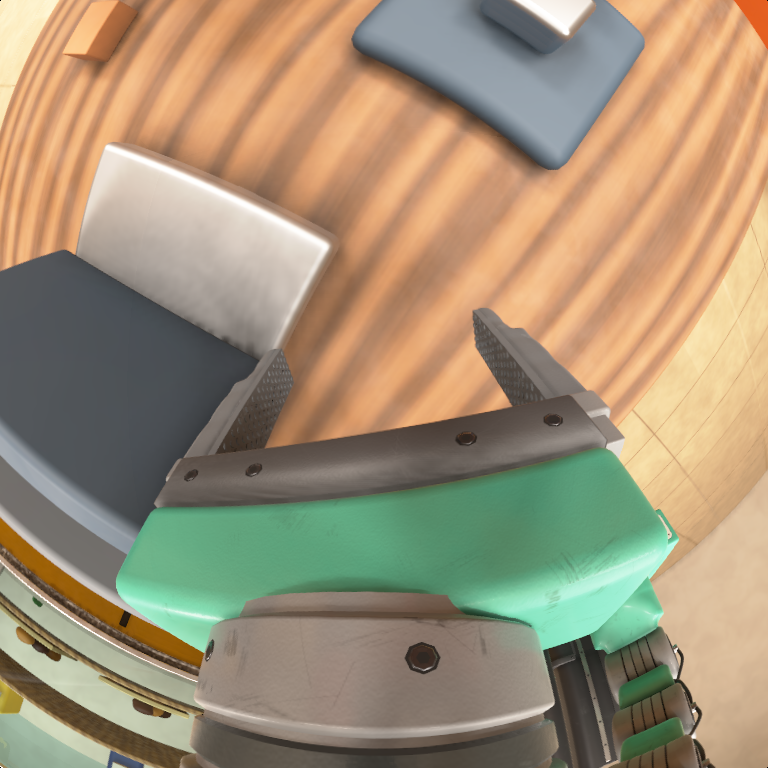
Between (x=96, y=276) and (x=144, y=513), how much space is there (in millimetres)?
195

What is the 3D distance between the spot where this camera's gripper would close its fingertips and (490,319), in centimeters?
6.4

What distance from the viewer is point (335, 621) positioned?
0.103ft

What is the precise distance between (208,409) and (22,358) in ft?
0.370

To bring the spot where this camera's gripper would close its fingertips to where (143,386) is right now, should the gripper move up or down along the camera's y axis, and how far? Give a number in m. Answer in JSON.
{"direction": "down", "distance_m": 0.022}

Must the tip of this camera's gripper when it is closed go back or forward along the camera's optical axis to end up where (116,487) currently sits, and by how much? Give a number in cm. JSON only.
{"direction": "back", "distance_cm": 9.2}

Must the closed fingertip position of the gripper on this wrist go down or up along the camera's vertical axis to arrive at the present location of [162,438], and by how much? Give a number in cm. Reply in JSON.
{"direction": "down", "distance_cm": 4.6}

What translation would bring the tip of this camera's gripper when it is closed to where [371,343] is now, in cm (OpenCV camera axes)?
(-0.7, -1.2, 8.0)

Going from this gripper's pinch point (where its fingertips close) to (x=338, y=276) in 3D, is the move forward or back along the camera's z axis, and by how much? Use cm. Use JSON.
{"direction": "forward", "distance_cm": 5.3}

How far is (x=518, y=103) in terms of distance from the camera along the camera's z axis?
146 millimetres

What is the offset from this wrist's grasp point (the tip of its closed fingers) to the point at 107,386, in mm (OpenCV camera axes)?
(-134, 22, -63)

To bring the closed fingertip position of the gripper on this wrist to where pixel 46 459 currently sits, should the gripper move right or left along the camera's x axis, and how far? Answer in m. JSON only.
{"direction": "left", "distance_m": 0.129}

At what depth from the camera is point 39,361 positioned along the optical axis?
0.098 m

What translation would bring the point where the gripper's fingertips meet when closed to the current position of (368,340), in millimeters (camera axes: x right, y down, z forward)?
(-10, -14, 79)

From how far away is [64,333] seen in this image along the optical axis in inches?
4.71

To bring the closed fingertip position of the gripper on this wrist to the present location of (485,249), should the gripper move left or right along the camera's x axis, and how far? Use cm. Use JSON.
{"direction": "right", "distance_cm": 8.0}

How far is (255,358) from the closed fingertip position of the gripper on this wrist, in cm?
9.3

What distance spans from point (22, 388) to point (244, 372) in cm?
13.7

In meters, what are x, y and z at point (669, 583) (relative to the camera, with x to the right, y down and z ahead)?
(3.727, 2.604, 2.512)

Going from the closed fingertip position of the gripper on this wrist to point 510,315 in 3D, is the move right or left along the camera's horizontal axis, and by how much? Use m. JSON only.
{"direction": "right", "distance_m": 0.107}
